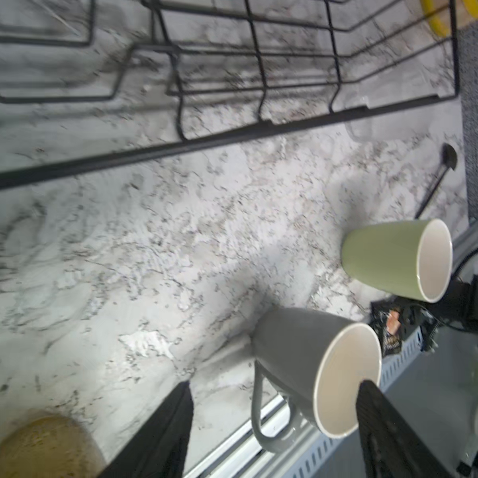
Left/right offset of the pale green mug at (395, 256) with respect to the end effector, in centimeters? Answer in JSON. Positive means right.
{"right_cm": 12.9}

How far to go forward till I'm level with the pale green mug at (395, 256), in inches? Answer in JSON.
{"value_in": 7.0}

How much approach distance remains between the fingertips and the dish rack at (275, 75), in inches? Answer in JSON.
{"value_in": 9.6}

